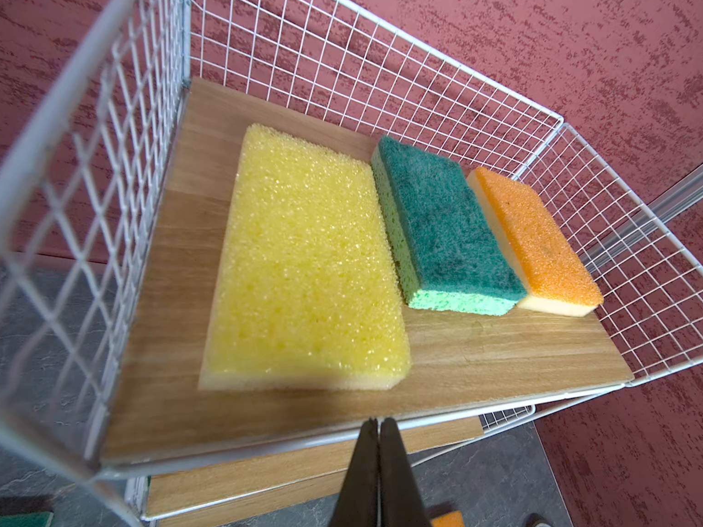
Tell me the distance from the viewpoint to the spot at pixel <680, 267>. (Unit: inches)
approx. 20.2 in
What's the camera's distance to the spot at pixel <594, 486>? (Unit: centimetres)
approx. 58.9 cm
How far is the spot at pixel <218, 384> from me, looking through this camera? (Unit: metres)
approx. 0.100 m
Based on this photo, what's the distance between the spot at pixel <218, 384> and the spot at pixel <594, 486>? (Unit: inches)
approx. 32.5 in
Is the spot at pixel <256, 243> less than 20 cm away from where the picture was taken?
yes
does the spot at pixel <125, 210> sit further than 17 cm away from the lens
no
